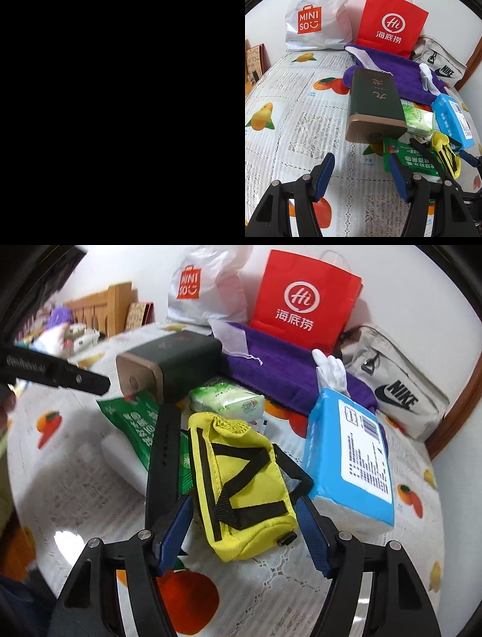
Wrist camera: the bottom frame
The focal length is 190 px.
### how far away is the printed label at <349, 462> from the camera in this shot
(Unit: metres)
About 0.133 metres from the camera.

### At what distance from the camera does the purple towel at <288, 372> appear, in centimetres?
It's roughly 33.2 centimetres from the lens.

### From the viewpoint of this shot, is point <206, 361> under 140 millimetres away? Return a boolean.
false

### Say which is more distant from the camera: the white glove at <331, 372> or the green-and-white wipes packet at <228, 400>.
The white glove is the more distant one.

